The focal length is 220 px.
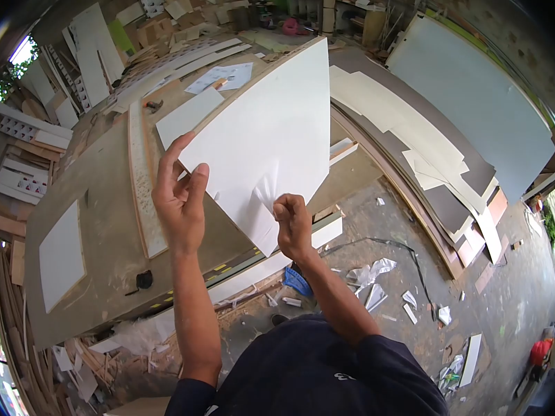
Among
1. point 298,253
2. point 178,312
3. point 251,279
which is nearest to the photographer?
point 178,312

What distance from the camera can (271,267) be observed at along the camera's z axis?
4.357 feet

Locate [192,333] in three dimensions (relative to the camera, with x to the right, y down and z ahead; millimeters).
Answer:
(-136, 200, 282)

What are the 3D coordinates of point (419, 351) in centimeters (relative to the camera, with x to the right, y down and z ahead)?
(99.8, 97.4, 99.0)

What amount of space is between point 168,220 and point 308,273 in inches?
10.89

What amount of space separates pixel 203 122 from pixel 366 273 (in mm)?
1340

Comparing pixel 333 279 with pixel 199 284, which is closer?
pixel 199 284

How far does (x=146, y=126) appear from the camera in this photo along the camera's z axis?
955 mm

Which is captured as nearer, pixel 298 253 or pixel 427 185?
pixel 298 253

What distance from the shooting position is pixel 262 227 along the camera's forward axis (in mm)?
511

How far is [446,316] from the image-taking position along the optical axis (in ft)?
3.499

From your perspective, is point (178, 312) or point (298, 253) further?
point (298, 253)

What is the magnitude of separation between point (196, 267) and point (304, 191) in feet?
1.348

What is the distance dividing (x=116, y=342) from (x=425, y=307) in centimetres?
230.8

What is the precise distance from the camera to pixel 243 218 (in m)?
0.423

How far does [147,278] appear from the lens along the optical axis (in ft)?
2.069

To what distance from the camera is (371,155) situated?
1603mm

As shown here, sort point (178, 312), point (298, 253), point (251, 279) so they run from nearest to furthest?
point (178, 312), point (298, 253), point (251, 279)

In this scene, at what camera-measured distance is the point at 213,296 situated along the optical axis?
127.6cm

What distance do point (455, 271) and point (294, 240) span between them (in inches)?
63.94

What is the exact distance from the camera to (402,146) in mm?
1574

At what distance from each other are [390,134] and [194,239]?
6.224 feet

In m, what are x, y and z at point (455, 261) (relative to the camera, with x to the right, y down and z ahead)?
(1.388, 0.386, 1.195)
